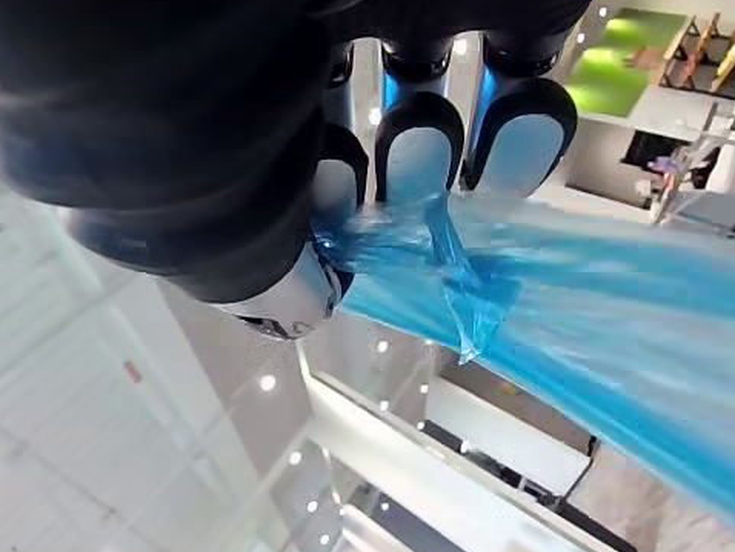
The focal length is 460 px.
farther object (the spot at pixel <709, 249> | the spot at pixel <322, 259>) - the spot at pixel <322, 259>
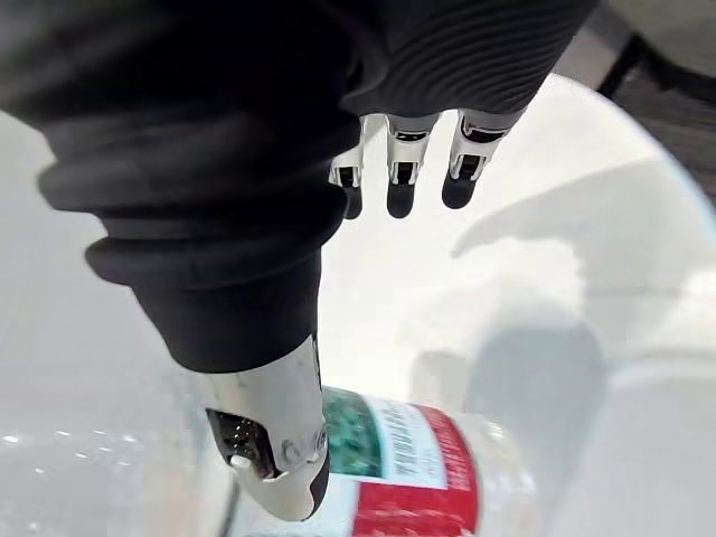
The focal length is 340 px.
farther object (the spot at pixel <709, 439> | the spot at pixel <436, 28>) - the spot at pixel <709, 439>
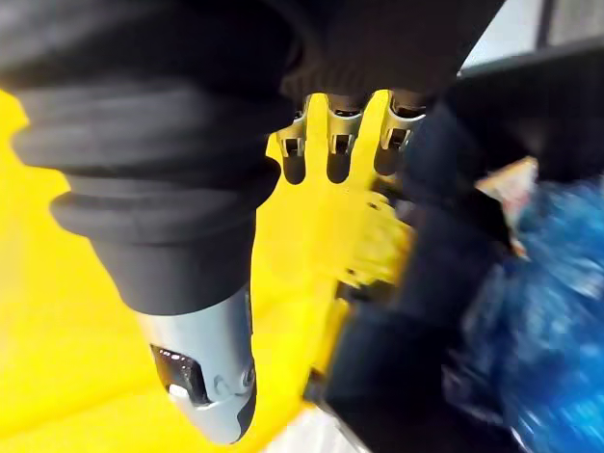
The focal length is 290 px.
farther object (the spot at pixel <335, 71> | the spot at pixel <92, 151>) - the spot at pixel <335, 71>
